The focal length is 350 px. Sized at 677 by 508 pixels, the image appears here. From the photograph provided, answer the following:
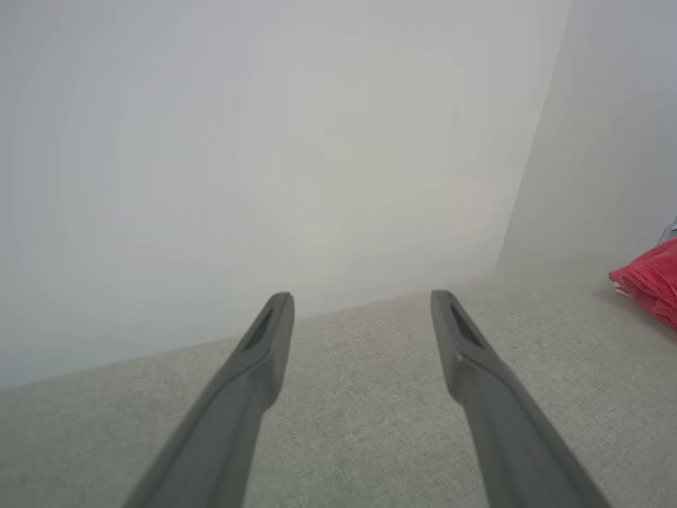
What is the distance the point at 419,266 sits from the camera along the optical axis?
0.58 metres

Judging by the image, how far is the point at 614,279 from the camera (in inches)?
14.40

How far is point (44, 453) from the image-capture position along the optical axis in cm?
19.7

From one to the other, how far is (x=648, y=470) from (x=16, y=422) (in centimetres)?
37.0

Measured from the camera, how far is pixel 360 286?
1.770 feet

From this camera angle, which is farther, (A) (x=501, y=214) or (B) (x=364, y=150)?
(A) (x=501, y=214)

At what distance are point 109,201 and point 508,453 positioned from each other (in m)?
0.39

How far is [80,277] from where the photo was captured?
1.196 ft

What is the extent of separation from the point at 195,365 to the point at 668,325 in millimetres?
408

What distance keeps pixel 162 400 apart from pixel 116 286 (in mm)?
207

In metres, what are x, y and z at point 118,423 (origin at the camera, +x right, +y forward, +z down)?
(-0.131, 0.215, 0.101)

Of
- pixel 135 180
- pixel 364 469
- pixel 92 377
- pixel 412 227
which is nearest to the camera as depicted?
pixel 364 469

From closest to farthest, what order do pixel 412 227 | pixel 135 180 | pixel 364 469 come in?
1. pixel 364 469
2. pixel 135 180
3. pixel 412 227

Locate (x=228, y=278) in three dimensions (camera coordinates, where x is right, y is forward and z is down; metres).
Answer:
(-0.133, 0.437, 0.030)

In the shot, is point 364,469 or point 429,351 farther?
point 429,351

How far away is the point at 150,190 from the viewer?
359 millimetres

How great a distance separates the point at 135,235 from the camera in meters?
0.37

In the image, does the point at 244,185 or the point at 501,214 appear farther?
the point at 501,214

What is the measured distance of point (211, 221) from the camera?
398 millimetres

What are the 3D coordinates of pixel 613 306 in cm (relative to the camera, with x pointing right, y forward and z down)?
(27.3, 32.2, 5.3)

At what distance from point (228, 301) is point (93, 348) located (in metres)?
0.15

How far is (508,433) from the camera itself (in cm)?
6.6

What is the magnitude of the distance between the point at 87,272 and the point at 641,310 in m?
0.56
